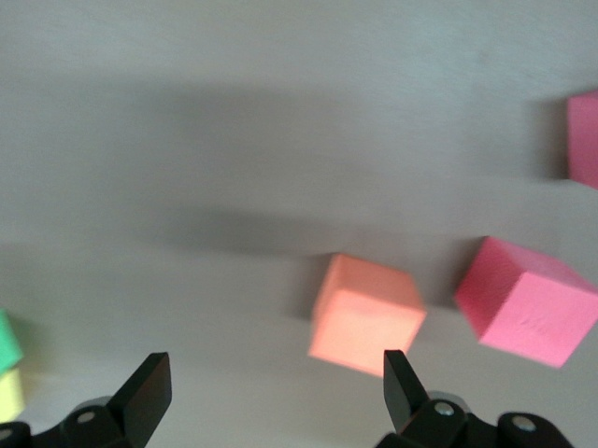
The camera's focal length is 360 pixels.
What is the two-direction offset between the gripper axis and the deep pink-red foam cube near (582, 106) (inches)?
Move 7.6 inches right and 5.0 inches up.
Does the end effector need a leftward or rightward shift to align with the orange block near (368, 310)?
Right!
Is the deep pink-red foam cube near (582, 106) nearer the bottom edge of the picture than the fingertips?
No.
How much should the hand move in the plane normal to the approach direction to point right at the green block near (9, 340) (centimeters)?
Move the gripper 27.8 centimeters left and 7.7 centimeters down.
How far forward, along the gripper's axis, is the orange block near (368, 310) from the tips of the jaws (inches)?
Still 3.4 inches.
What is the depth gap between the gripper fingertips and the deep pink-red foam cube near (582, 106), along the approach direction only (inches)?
Something like 3.2 inches.
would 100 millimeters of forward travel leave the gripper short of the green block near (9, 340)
Yes
